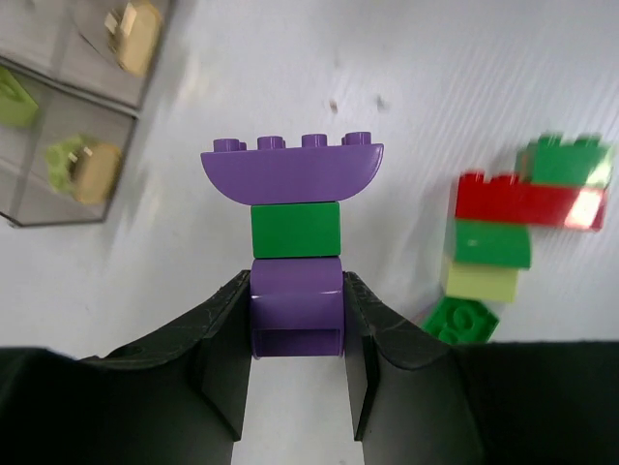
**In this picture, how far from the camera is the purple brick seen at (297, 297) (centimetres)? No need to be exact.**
~13 cm

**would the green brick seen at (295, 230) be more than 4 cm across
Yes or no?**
no

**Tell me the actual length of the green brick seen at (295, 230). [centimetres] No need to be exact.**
~3 cm

